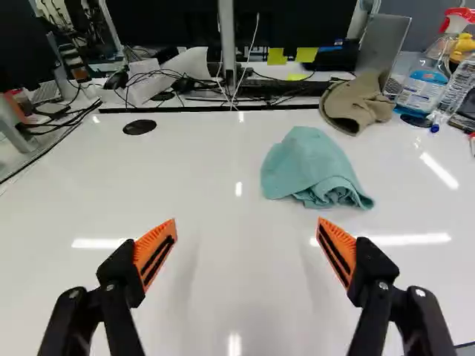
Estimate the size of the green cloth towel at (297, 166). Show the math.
Physical size ~ 15.7 cm
Opposite edges: (262, 166), (352, 168)
Apparent size = sqrt((352 - 262)**2 + (168 - 166)**2) = 90 px
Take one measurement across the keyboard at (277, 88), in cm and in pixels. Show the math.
Physical size ~ 29.8 cm
Opposite edges: (240, 87), (325, 90)
Apparent size = sqrt((325 - 240)**2 + (90 - 87)**2) = 85 px
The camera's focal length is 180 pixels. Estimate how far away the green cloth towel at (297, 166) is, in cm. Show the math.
Distance = focal length * physical size / apparent size = 180 * 15.7 / 90 = 31.4 cm
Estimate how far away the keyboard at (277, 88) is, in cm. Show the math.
Distance = focal length * physical size / apparent size = 180 * 29.8 / 85 = 63.1 cm
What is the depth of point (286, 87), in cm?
61.0
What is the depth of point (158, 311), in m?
0.189
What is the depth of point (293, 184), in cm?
29.9
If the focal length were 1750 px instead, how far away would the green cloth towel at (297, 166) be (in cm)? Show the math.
Distance = focal length * physical size / apparent size = 1750 * 15.7 / 90 = 305.3 cm
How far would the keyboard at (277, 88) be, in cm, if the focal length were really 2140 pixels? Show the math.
Distance = focal length * physical size / apparent size = 2140 * 29.8 / 85 = 750.3 cm
